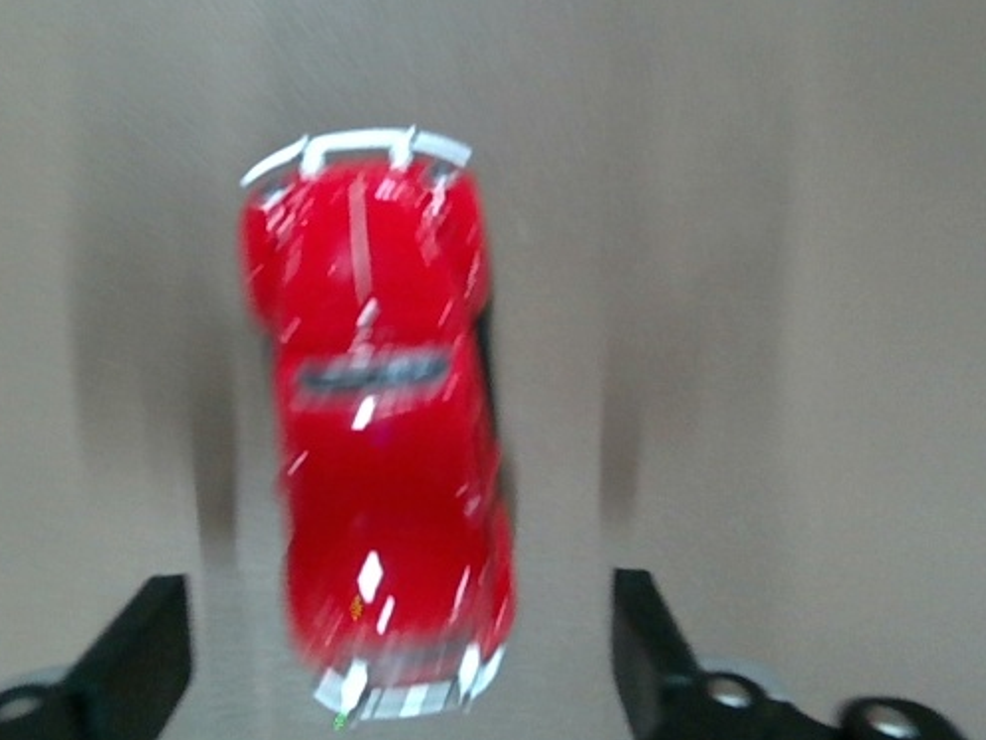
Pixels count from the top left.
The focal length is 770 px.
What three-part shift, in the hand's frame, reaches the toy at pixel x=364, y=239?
0.5 cm left, 7.6 cm up and 2.0 cm back
